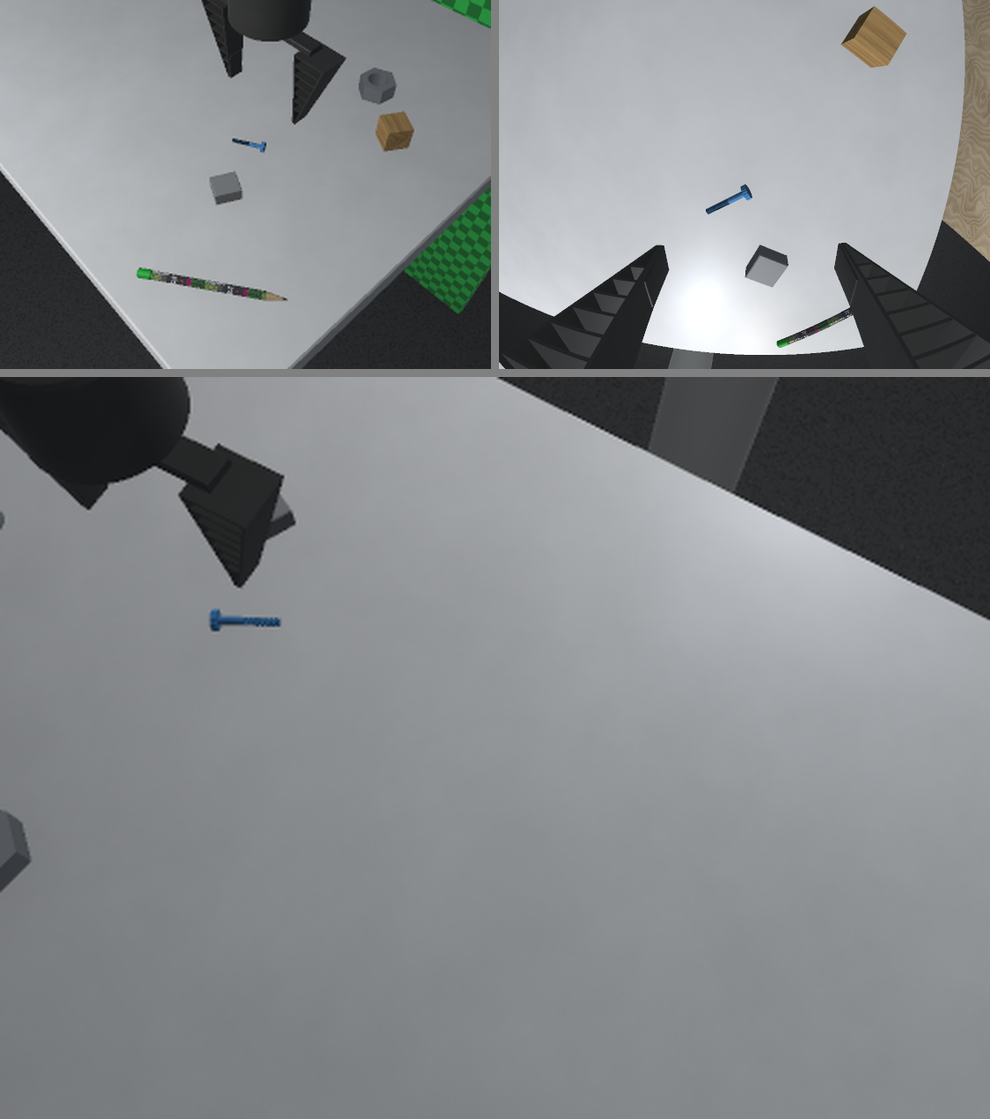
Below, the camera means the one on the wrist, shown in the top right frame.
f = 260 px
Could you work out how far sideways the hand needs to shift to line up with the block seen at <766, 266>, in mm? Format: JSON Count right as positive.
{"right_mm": 13}
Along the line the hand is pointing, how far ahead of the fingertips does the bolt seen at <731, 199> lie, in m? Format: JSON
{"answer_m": 0.079}
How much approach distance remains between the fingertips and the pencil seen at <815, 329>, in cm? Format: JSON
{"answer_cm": 7.8}
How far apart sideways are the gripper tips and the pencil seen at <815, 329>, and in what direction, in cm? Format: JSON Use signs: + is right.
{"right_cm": 6.8}
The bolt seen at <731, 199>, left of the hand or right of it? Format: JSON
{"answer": "left"}
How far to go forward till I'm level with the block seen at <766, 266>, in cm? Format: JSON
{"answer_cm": 7.1}
